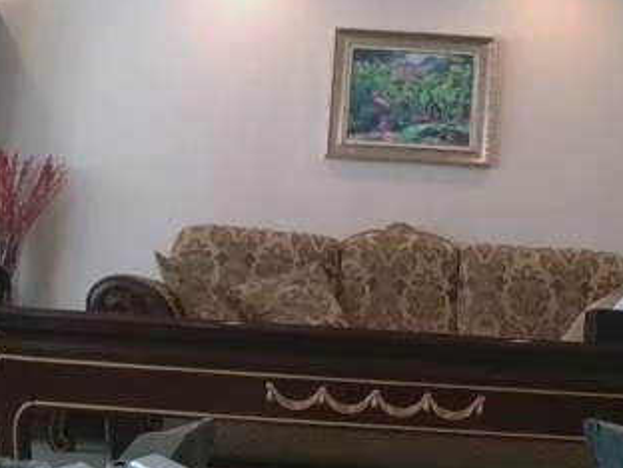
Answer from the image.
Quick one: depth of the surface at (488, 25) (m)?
3.87 metres.
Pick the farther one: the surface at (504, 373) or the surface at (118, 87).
The surface at (118, 87).
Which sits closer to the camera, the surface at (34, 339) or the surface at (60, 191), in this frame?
The surface at (34, 339).
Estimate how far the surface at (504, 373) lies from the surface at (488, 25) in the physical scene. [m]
2.68 metres.
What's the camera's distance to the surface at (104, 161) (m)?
3.94 metres.
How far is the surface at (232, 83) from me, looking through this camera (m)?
3.94 metres.
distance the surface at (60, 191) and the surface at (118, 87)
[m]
0.59 metres.
